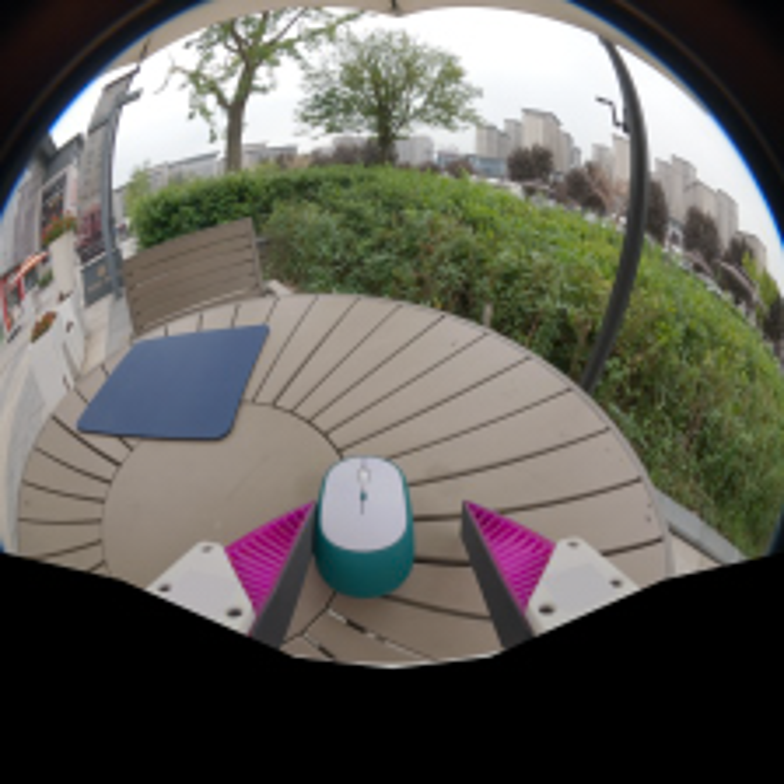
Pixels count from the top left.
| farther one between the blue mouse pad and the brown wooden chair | The brown wooden chair. |
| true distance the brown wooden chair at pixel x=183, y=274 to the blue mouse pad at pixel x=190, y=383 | 67.8 cm. |
